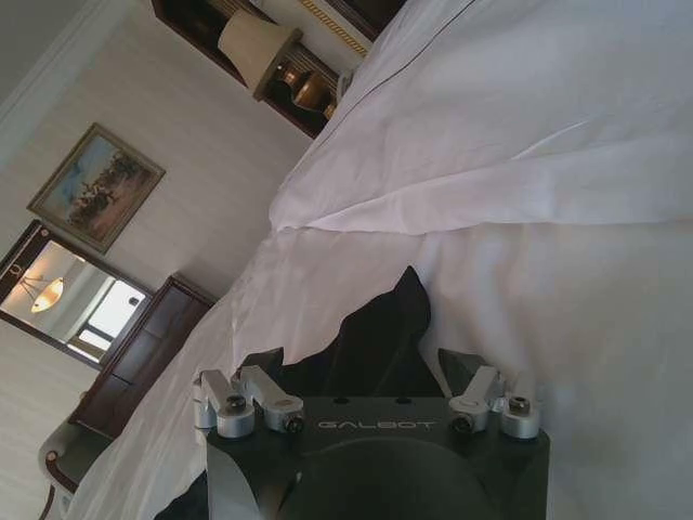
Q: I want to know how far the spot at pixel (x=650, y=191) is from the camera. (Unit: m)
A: Approximately 0.133 m.
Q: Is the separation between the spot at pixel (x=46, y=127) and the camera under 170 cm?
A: no
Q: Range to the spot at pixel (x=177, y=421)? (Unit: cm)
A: The spot at pixel (x=177, y=421) sits about 63.8 cm away.
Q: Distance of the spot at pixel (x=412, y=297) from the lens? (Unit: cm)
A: Approximately 25.2 cm.
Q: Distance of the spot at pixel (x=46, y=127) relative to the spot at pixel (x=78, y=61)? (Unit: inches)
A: About 21.6 in.
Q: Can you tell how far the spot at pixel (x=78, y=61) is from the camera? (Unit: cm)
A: Its depth is about 311.9 cm.
